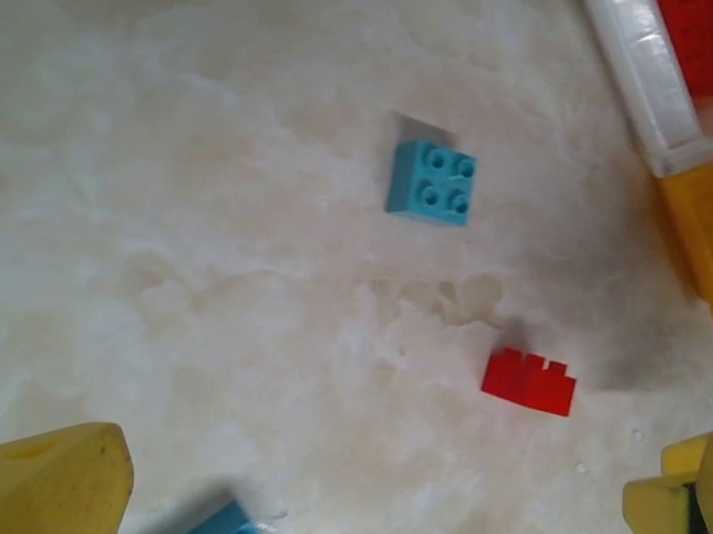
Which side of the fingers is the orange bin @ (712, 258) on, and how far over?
Right 17.4 centimeters
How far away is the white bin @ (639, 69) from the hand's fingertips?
26.5 centimeters
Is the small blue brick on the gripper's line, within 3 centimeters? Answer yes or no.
Yes
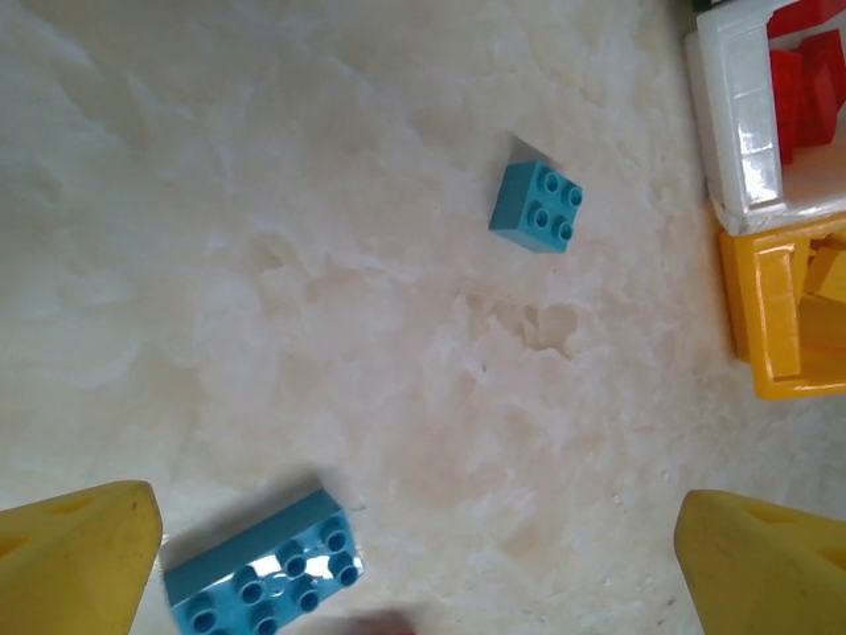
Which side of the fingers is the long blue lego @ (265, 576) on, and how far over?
Left 5.3 centimeters
